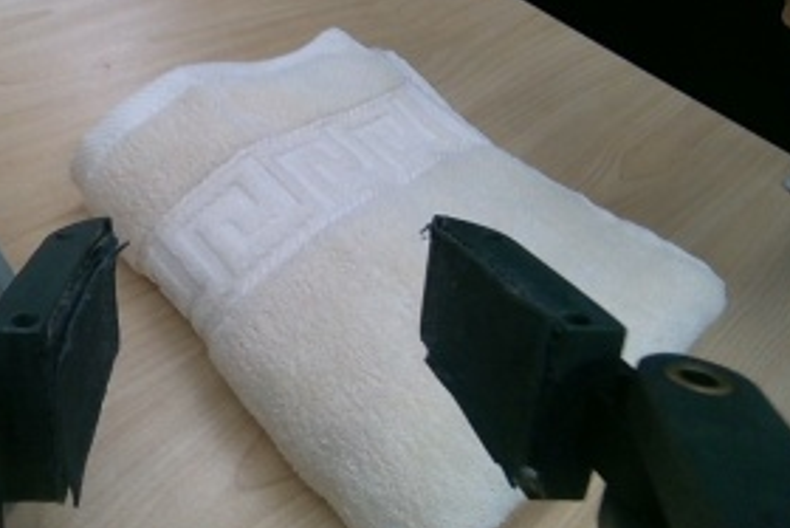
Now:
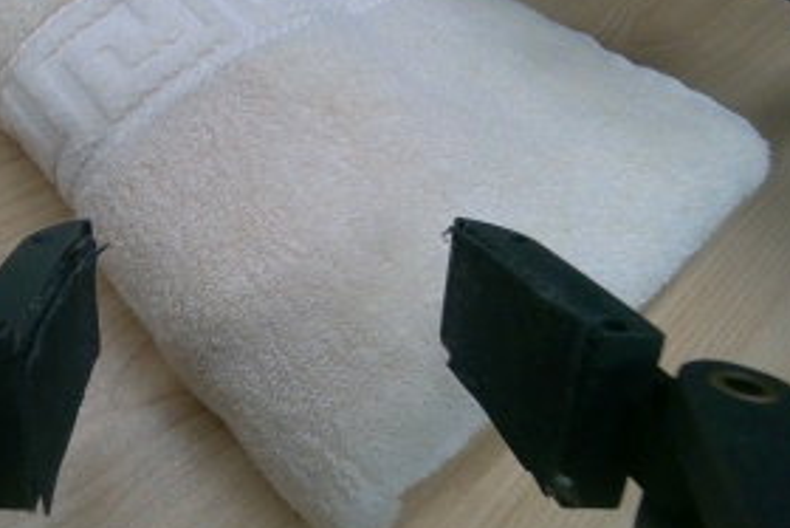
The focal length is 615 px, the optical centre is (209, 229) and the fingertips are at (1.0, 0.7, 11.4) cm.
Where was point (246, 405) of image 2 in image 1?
[349, 488]
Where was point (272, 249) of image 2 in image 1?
[361, 376]
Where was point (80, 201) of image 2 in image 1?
[214, 336]
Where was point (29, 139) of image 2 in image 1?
[169, 285]
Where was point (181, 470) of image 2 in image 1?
out of view
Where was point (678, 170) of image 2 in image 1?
[652, 308]
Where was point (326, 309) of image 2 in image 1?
[404, 420]
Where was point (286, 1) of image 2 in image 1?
[353, 178]
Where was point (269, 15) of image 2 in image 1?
[342, 192]
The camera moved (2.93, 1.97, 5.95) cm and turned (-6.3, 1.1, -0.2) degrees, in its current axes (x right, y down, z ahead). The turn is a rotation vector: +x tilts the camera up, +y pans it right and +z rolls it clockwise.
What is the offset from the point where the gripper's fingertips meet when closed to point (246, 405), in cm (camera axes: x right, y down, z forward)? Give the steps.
Match in image 1: (349, 488)
Lens distortion: small
Without the rotation = (349, 488) rotated by (6.3, -1.1, 0.2) degrees = (331, 411)
Disparity in x = 331 − 246 = 85 px
Pixels from centre = 331 − 209 = 122 px
Depth = (focal length × move right − pixels from centre × move ahead) / disparity = (615 × 2.93 − 122 × 5.95) / 85 = (1801.95 − 725.9) / 85 = 1076.05 / 85 = 12.7 cm
Right of the camera = (x − centre x) × depth / focal length = (246 − 209) × 12.7 / 615 = 0.8 cm
Down from the camera = (y − centre y) × depth / focal length = (405 − 229) × 12.7 / 615 = 3.6 cm
From the fingertips = (right, down, depth) − fingertips = (0.8, 3.6, 12.7) − (1.0, 0.7, 11.4) = (-0.2, 2.9, 1.3) cm
If I closed now, would that point be between the fingertips? no
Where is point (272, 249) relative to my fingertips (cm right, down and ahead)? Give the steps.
Match in image 1: (361, 376)
Lens distortion: small
Without the rotation = (361, 376) rotated by (6.3, -1.1, 0.2) degrees = (345, 306)
Disparity in x = 345 − 272 = 73 px
Pixels from centre = 345 − 209 = 136 px
Depth = (focal length × move right − pixels from centre × move ahead) / disparity = (615 × 2.93 − 136 × 5.95) / 73 = (1801.95 − 809.2) / 73 = 992.75 / 73 = 13.6 cm
Right of the camera = (x − centre x) × depth / focal length = (272 − 209) × 13.6 / 615 = 1.4 cm
Down from the camera = (y − centre y) × depth / focal length = (249 − 229) × 13.6 / 615 = 0.4 cm
From the fingertips = (right, down, depth) − fingertips = (1.4, 0.4, 13.6) − (1.0, 0.7, 11.4) = (0.4, -0.3, 2.2) cm
If I closed now, would that point be between the fingertips? no
